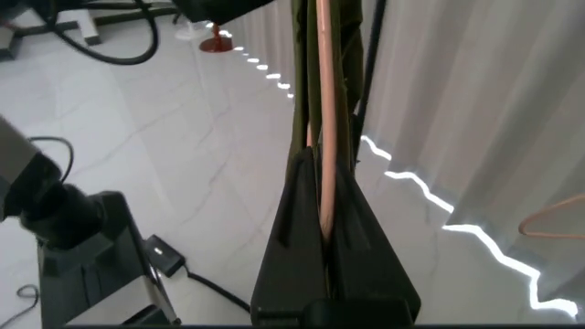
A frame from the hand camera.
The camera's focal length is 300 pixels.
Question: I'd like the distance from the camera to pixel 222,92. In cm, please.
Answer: 218.9 cm.

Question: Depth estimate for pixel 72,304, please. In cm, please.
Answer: 40.1 cm.

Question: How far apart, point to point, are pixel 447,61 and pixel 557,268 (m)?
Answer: 0.876 m.

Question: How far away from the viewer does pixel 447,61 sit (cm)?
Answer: 116.4 cm.

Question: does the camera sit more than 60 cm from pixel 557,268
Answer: Yes.

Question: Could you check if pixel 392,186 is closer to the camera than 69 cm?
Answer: No.

